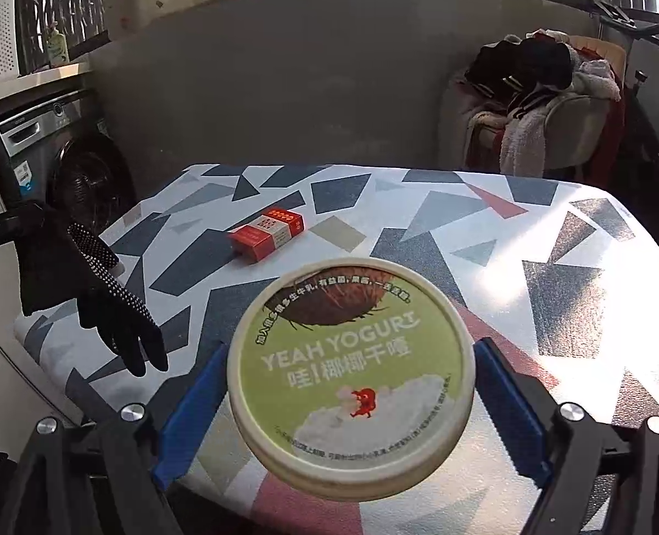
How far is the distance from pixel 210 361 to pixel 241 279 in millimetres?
300

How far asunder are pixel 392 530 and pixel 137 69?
4.687 feet

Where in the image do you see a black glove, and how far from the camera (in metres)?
(94, 287), 0.168 metres

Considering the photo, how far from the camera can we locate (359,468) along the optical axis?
7.9 centimetres

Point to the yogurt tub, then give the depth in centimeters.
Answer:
[355,374], 9.9 centimeters

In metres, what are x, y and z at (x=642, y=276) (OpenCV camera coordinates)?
(0.378, 0.016, 0.278)

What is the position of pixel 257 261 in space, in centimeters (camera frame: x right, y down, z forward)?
(-9.0, -0.7, 41.9)

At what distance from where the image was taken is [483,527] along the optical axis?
0.149 metres

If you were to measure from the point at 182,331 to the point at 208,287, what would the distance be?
0.235 feet

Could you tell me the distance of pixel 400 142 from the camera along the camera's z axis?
1.289 meters

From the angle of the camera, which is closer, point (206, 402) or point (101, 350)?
point (206, 402)

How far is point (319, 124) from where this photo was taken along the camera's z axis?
1218 millimetres

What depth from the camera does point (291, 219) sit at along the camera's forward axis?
1.464 feet

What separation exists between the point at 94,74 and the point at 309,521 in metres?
1.487

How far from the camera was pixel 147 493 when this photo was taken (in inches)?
1.90

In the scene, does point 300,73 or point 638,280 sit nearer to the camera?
point 638,280

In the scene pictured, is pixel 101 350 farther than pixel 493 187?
No

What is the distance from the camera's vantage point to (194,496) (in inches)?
7.96

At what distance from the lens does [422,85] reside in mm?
1141
